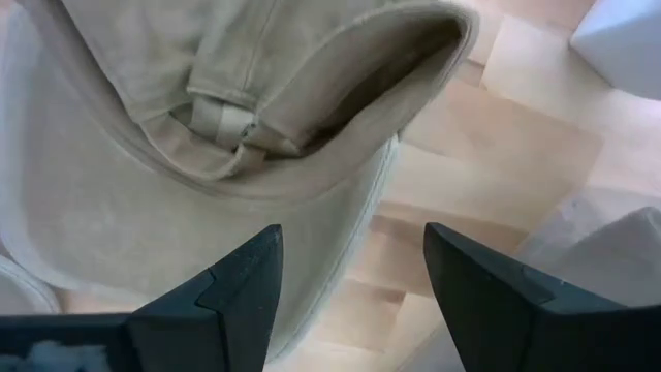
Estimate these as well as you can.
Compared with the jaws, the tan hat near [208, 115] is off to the left.
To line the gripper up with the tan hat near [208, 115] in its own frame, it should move 7 cm left and 3 cm up.
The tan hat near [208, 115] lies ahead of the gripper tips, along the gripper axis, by 8 cm.
